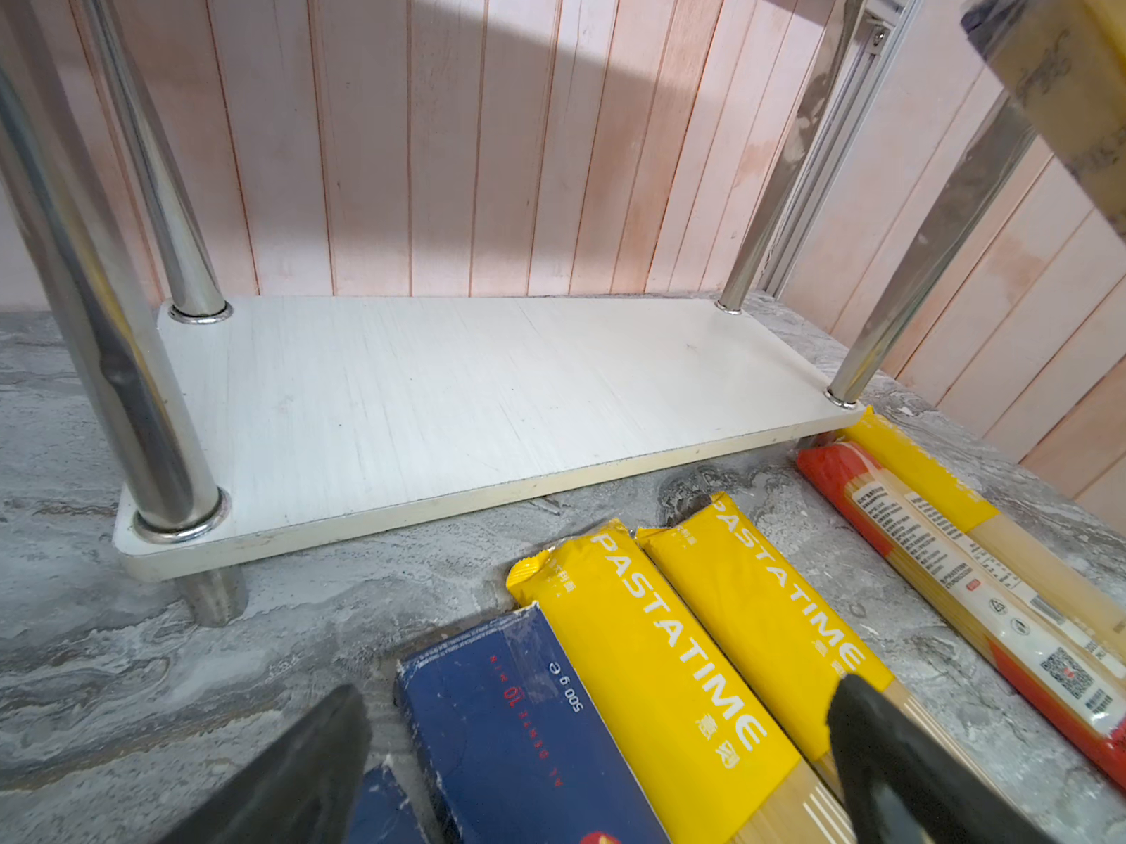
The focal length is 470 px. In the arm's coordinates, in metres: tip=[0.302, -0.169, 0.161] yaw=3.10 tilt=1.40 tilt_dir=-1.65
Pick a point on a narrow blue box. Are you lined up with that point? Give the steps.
Narrow blue box: pixel (523, 763)
Going straight down, the gripper lands: below the picture
Offset right in the picture ≈ -0.004 m
Offset up in the picture ≈ 0.030 m
Picture right, in the arm's axes = (cos(yaw), sin(yaw)) = (cos(3.10), sin(3.10)) = (-0.999, 0.042)
Picture up, in the arm's axes = (-sin(yaw), cos(yaw)) = (-0.042, -0.999)
Move = offset right × picture right + offset up × picture up = -0.004 × (-0.999, 0.042) + 0.030 × (-0.042, -0.999) = (0.003, -0.030) m
Target = tip + move = (0.302, -0.169) + (0.003, -0.030) = (0.305, -0.199) m
Length of the move = √(0.003² + (-0.030)²) = 0.030 m
Lined up (within 0.02 m)? 0.030 ≥ 0.02, so no
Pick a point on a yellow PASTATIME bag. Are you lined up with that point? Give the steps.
Yellow PASTATIME bag: pixel (702, 743)
Going straight down, the gripper lands: below the picture
Offset right in the picture ≈ 0.076 m
Offset up in the picture ≈ 0.047 m
Picture right, in the arm's axes = (cos(yaw), sin(yaw)) = (cos(3.10), sin(3.10)) = (-0.999, 0.042)
Picture up, in the arm's axes = (-sin(yaw), cos(yaw)) = (-0.042, -0.999)
Move = offset right × picture right + offset up × picture up = 0.076 × (-0.999, 0.042) + 0.047 × (-0.042, -0.999) = (-0.078, -0.044) m
Target = tip + move = (0.302, -0.169) + (-0.078, -0.044) = (0.224, -0.213) m
Length of the move = √((-0.078)² + (-0.044)²) = 0.090 m
Lined up (within 0.02 m)? 0.090 ≥ 0.02, so no
